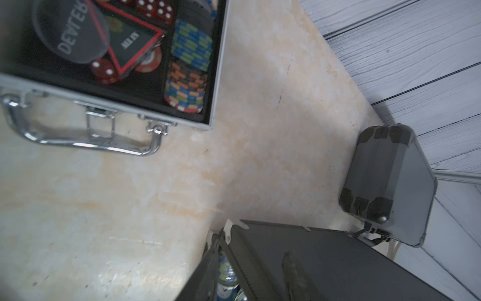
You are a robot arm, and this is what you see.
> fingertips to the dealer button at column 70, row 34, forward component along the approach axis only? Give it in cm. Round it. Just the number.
11
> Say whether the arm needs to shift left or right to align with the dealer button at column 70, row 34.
left
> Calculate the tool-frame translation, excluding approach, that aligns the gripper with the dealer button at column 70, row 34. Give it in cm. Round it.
14 to the left, 11 up
